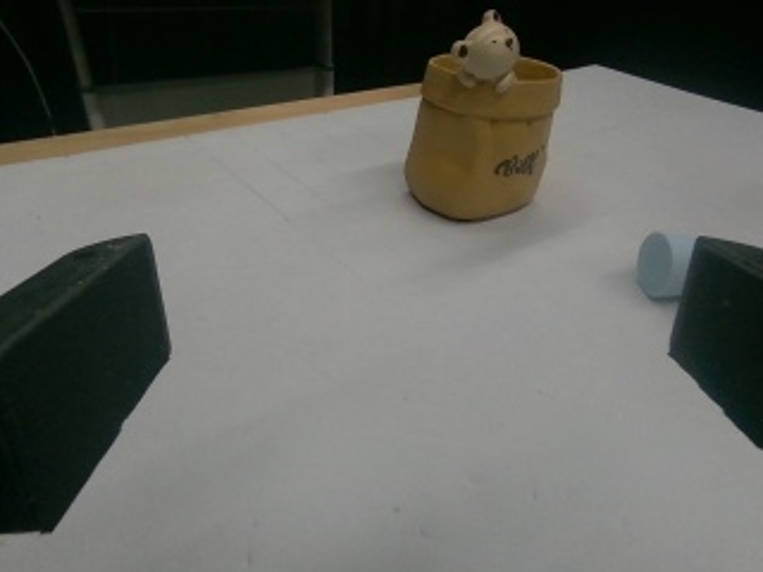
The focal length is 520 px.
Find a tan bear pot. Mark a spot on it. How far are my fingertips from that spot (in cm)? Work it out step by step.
Where the fingertips would meet: at (417, 264), depth ≈ 10.8 cm
Tan bear pot: at (482, 129), depth ≈ 26.7 cm
Forward = object depth - fingertip depth = 26.7 - 10.8 = 15.9 cm
Right of the fingertips ≈ 4.1 cm
Down from the fingertips ≈ -7.7 cm
Straight-line distance = √(forward² + right² + down²) = √(15.9² + 4.1² + (-7.7)²) = 18.1 cm
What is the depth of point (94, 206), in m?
0.28
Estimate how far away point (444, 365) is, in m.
0.20
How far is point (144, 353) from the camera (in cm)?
8.1
